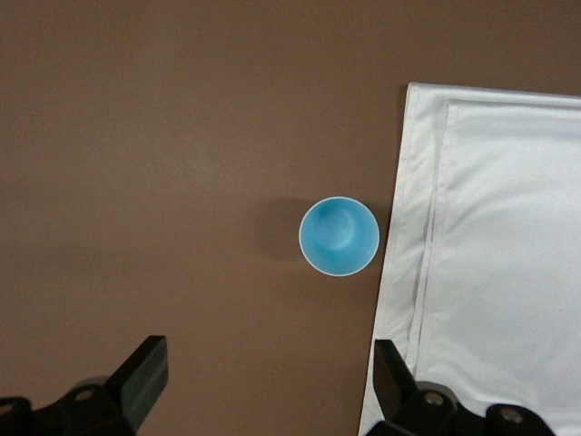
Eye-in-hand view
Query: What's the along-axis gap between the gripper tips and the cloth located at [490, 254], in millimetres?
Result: Approximately 250 mm
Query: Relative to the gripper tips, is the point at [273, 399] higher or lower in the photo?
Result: Lower
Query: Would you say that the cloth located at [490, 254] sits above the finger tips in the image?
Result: Yes
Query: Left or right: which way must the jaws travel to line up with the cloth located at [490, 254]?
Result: Right
